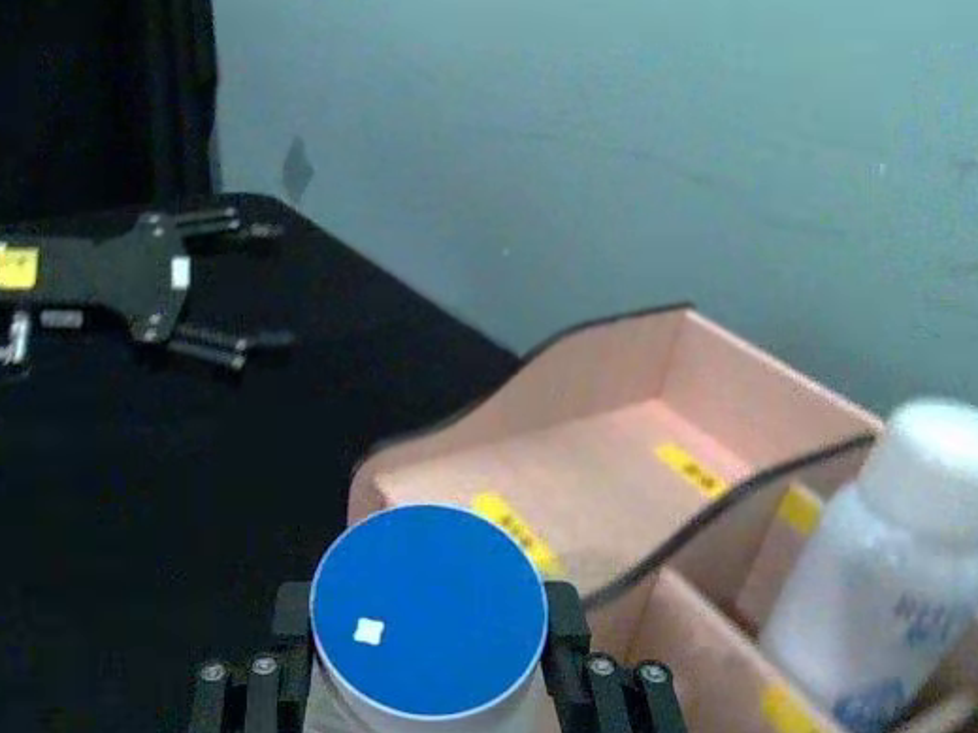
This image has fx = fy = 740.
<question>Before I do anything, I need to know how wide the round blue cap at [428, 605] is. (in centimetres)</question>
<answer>4.6 cm.</answer>
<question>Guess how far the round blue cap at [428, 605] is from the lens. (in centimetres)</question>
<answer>14.6 cm.</answer>
